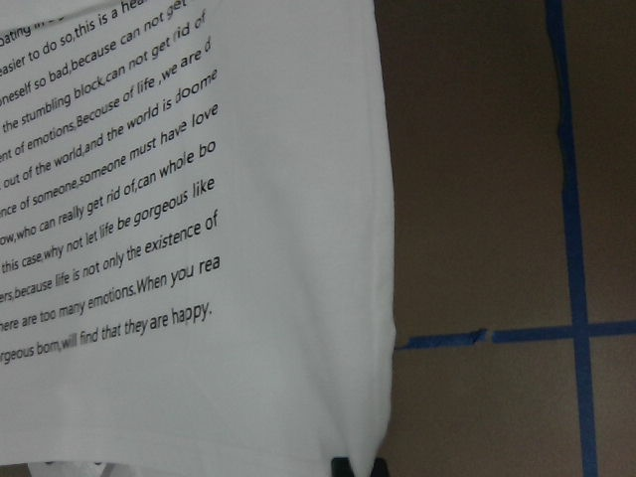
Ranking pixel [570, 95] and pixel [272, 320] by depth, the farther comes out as pixel [570, 95].
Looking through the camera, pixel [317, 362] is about 186 millimeters away.
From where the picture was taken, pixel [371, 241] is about 187 millimeters away.
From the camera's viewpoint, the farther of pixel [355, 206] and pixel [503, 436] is pixel [503, 436].
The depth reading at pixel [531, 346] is 328 millimeters.
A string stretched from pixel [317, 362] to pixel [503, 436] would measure 238 millimeters.
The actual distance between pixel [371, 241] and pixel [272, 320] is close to 62 millimeters.
